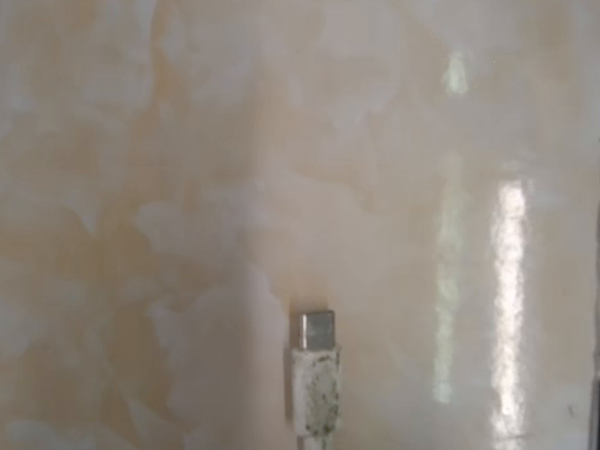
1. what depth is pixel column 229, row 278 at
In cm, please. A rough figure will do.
Approximately 10 cm
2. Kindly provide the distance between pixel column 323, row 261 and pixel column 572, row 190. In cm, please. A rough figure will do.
Approximately 6 cm
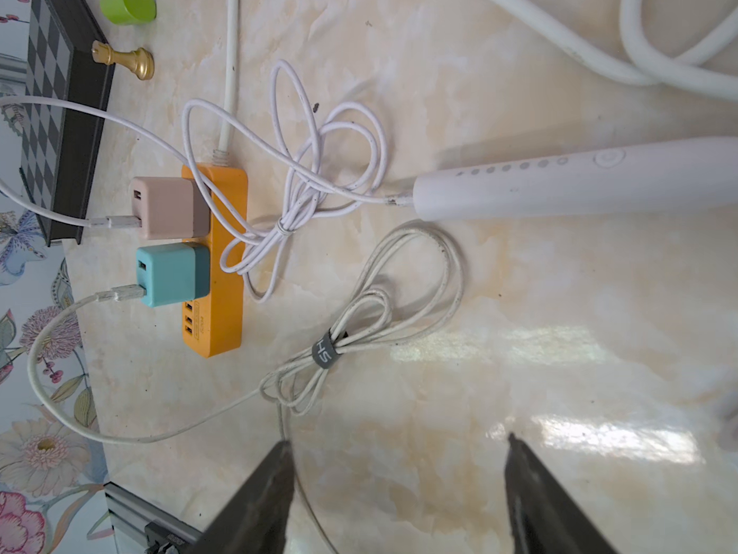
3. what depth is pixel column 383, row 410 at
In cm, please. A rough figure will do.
Approximately 25 cm
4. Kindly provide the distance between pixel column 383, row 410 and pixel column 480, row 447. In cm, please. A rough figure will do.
Approximately 7 cm
